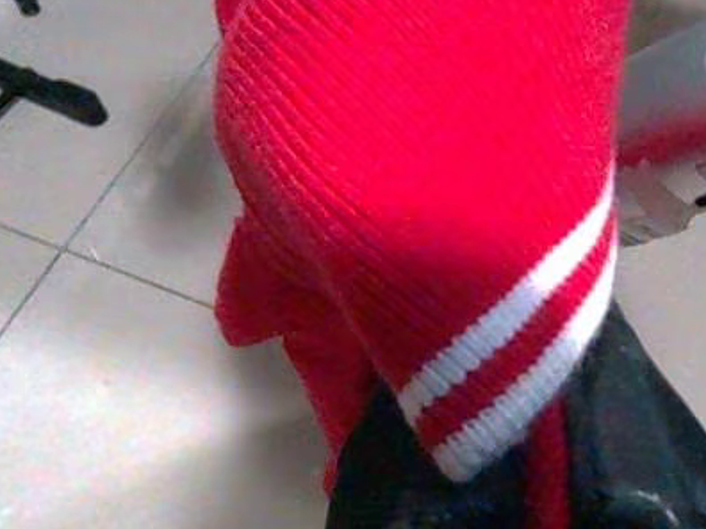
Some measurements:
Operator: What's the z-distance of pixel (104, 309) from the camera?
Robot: ~92cm
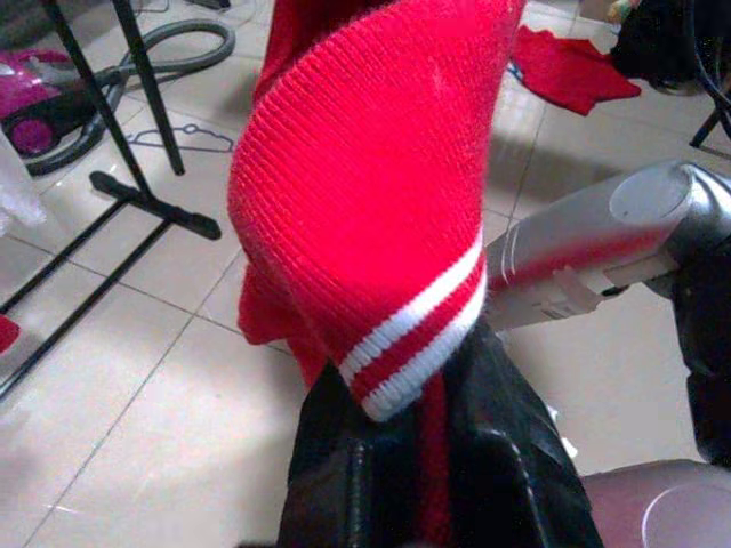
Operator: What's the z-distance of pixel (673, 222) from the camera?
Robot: ~29cm
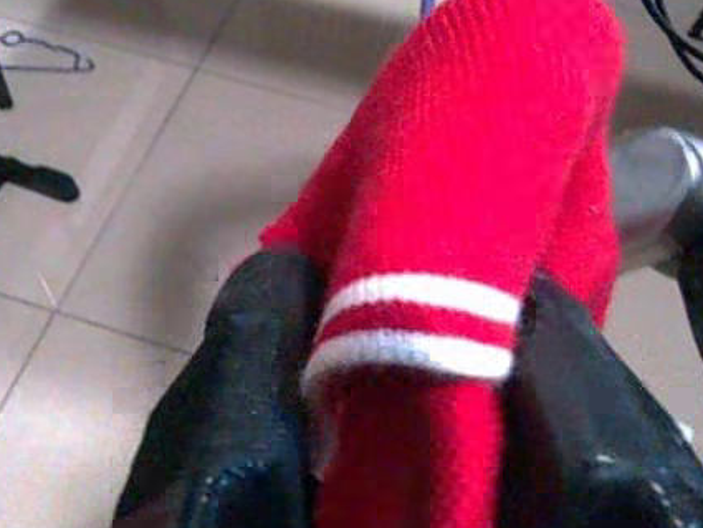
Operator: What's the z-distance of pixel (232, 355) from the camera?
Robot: ~6cm
